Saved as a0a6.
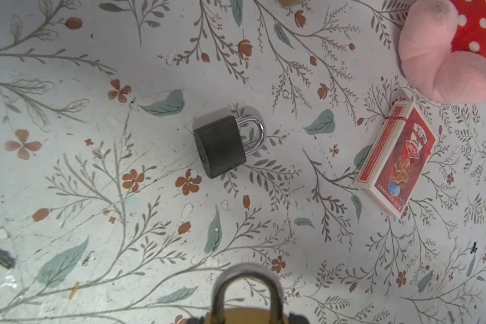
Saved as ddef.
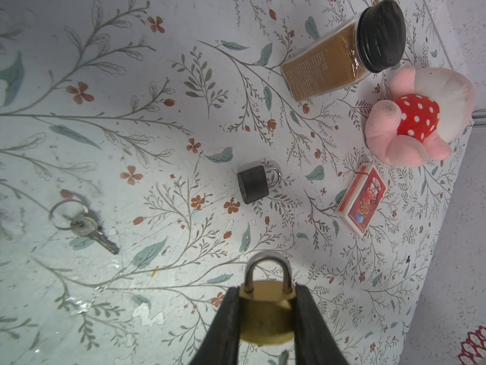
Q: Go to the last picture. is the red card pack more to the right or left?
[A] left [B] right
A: B
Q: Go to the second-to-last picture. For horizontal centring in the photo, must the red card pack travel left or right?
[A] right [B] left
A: B
